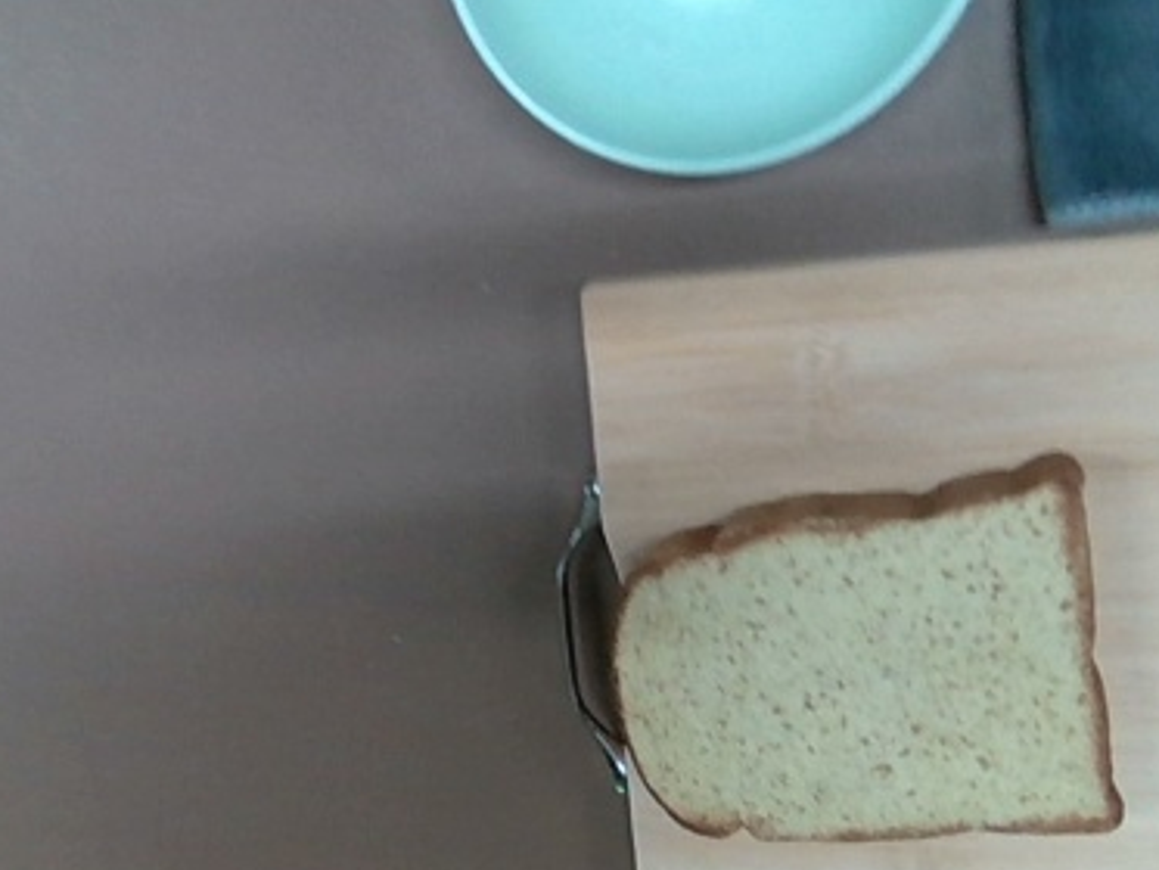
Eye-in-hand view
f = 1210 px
(1) Is the width of the slice smaller than 2 inches?
Solution: nope
(2) Which direction must the slice be moved, horizontally, to be centred in the photograph?
Solution: left
